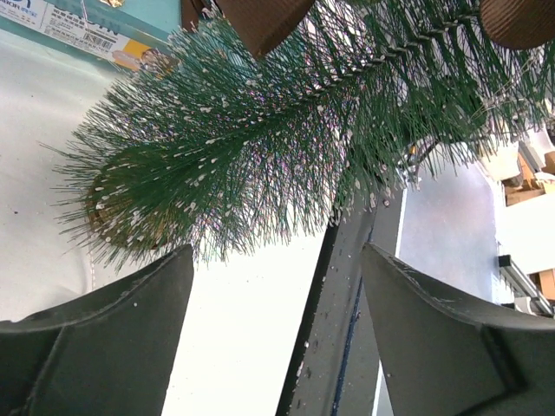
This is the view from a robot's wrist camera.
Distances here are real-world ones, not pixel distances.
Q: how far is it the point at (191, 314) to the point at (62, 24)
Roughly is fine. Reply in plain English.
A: They're about 229mm apart.
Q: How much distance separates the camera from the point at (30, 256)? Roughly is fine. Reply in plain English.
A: Around 219mm.
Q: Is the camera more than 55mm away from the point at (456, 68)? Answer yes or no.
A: Yes.
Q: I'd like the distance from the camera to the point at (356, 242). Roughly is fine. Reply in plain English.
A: Estimated at 447mm.
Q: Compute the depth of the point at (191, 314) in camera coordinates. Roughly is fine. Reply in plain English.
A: 278mm.
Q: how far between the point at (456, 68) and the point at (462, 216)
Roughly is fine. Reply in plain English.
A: Estimated: 673mm.
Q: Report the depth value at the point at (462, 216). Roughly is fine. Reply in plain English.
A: 715mm, roughly.
